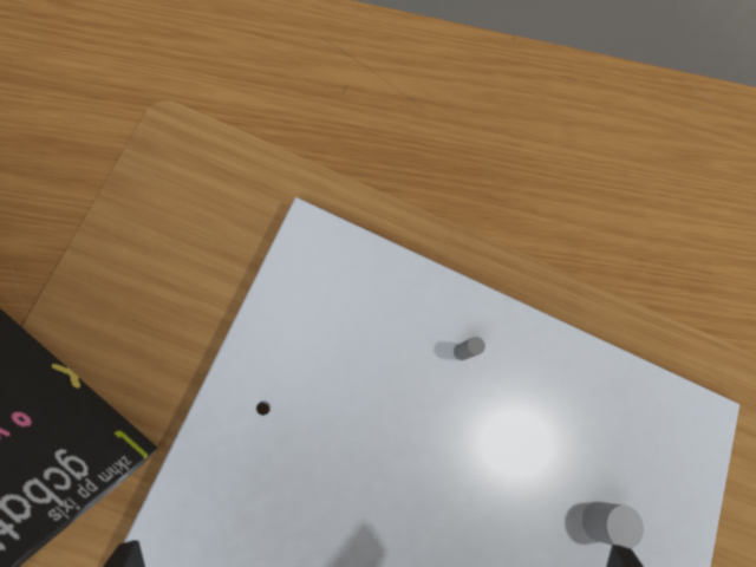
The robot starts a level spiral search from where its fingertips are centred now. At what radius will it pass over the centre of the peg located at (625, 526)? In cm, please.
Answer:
roughly 9.1 centimetres
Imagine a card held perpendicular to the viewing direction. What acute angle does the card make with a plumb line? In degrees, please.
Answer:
roughly 70°
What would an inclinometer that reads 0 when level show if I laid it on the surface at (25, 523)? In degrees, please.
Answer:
roughly 63°
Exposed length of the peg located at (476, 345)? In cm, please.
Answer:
roughly 1.4 centimetres
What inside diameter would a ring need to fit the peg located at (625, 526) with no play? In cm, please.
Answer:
roughly 1.3 centimetres
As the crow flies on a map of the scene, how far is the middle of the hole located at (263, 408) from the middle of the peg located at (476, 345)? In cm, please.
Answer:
roughly 7.0 centimetres
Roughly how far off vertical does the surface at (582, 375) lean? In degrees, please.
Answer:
roughly 90°
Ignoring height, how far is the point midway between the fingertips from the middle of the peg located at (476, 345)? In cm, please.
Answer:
roughly 7.0 centimetres
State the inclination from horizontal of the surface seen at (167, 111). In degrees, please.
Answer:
roughly 0°
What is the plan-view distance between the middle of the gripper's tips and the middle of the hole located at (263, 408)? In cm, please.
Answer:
roughly 4.2 centimetres
